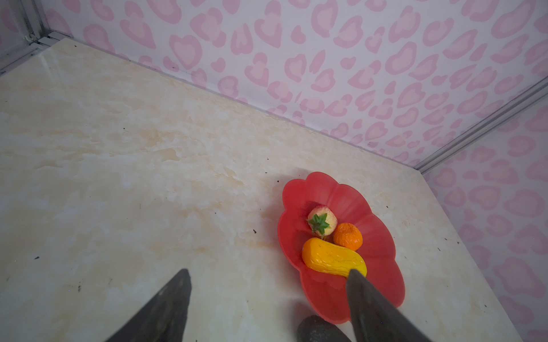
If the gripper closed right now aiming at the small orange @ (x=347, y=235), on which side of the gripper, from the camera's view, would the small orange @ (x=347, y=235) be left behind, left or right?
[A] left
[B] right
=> B
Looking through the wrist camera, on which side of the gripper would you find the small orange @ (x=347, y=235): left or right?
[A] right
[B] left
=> A
